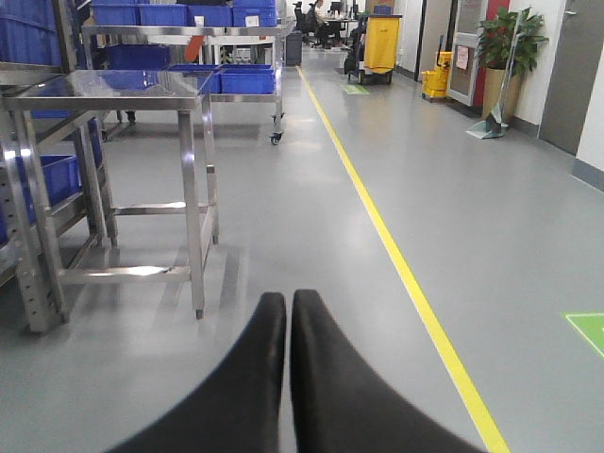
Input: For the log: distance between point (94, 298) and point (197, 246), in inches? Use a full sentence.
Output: The vector from point (94, 298) to point (197, 246) has a length of 20.6 in.
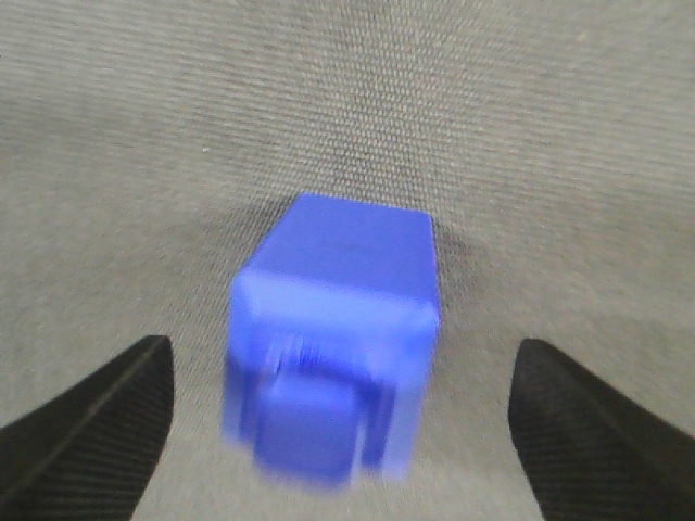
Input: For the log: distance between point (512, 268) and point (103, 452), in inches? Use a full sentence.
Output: The vector from point (512, 268) to point (103, 452) has a length of 5.7 in.
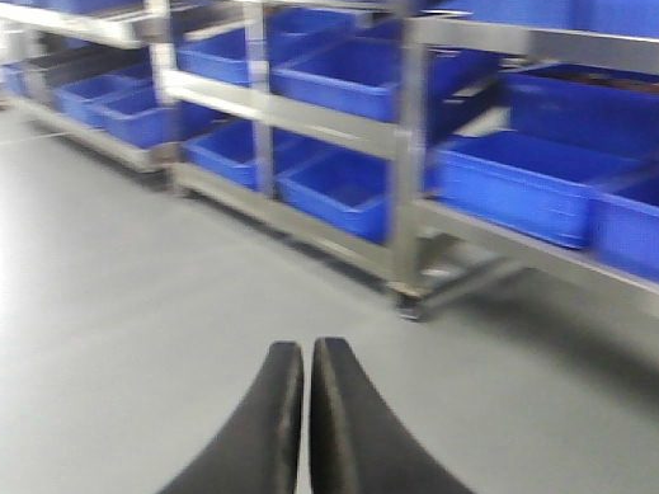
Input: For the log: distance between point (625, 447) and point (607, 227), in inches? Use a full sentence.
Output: The vector from point (625, 447) to point (607, 227) has a length of 19.6 in.
